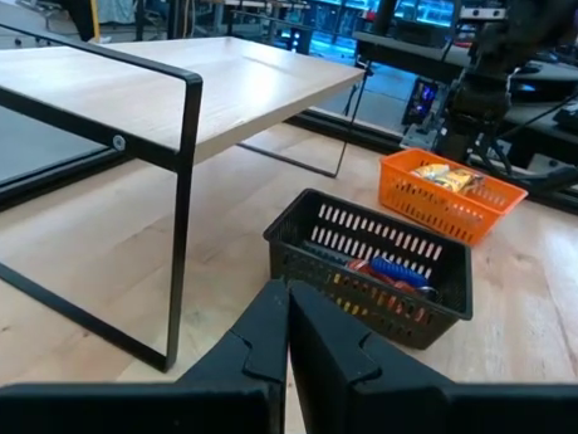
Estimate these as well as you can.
What distance is there between the point at (332, 66) and the point at (313, 366)? (in millimeters)
480mm

Looking at this photo, what's the depth of the point at (381, 44)? (in millimeters)
1164mm

The point at (332, 66) and the point at (176, 16): which one is nearer to the camera?
The point at (332, 66)

How much farther off is the point at (161, 261) than the point at (244, 359)? (in millimeters)
294mm

Find the depth of the point at (347, 137). (in millimeters)
761mm

The point at (244, 359) to the point at (381, 44), how far? (in millimeters)
1237mm

What's the depth of the point at (313, 366) in this frame? (in millimeters)
79mm

